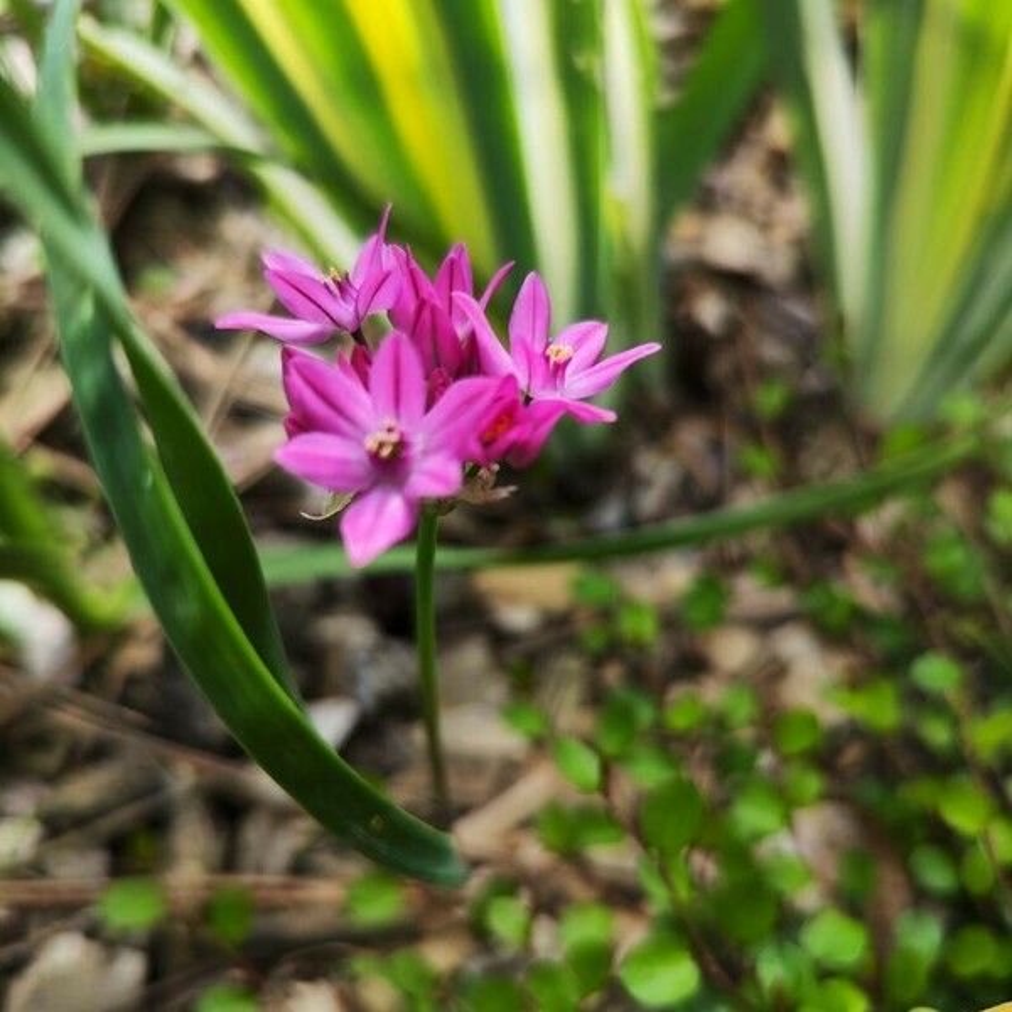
I'd like to know the distance between the spot at pixel (272,46) and the green leaf located at (656,533). Reply in plain English.
Answer:
Estimated: 96 mm.
Need depth of the green leaf located at (656,533) from the camera. Reply in plain English.
Answer:
Close to 276 mm.
Give me the direct distance from the spot at pixel (382,419) to the allium oreophilum flower located at (419,382). Reply in plain English.
Answer:
The distance is about 6 mm.
From the camera's point of view, which is nearer: the flower petal located at (530,333) or the dry stick located at (183,756)? Reply in plain English.
Answer:
The flower petal sits closer.
in the picture how much farther away the spot at pixel (974,177) is than the pink flower located at (380,439)
Reply in plain English.
Answer:
Around 100 mm deeper.
The green stem closer than the allium oreophilum flower located at (419,382)?
Answer:
no
distance from the pink flower located at (380,439) to the dry stick located at (183,756)? Reply in plain English.
Answer:
Close to 115 mm.
